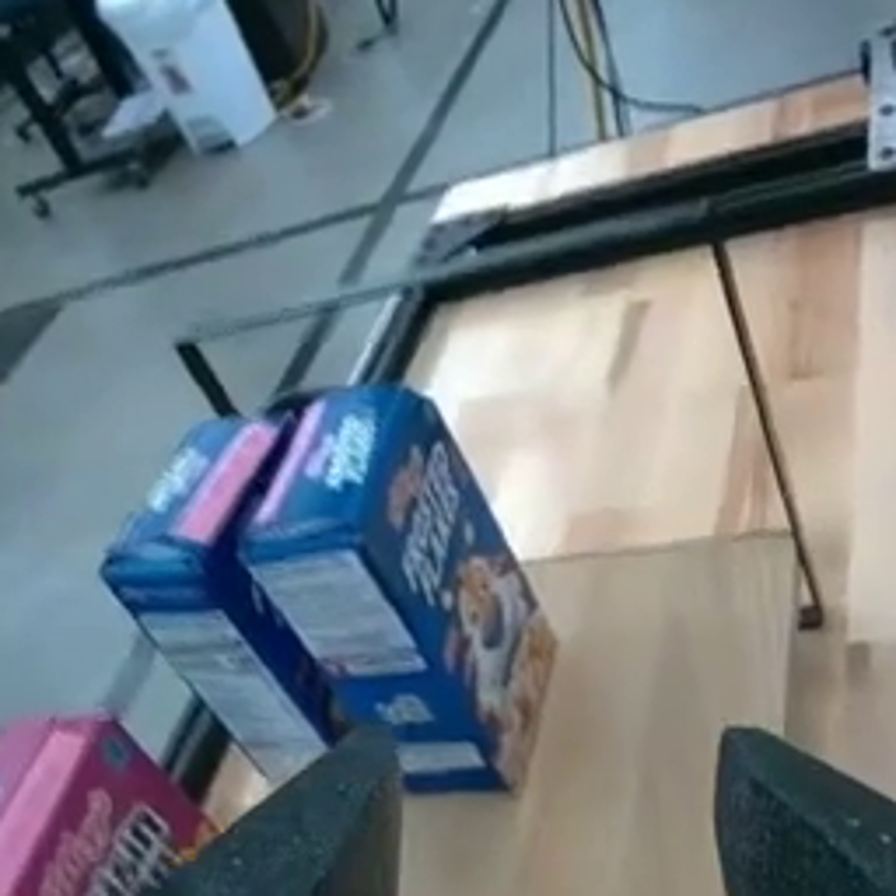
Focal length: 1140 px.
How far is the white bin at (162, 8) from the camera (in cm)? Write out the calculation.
Physical size: about 36.2 cm
Edge pixels: (144, 73), (239, 36)
Size in pixels = sqrt((239 - 144)^2 + (73 - 36)^2) = 102 px
Distance from the camera = focal length * physical size / size in pixels = 1140 * 36.2 / 102 = 404.6 cm
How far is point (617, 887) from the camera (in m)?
0.342
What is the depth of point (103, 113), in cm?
474.6
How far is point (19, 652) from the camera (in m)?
2.357
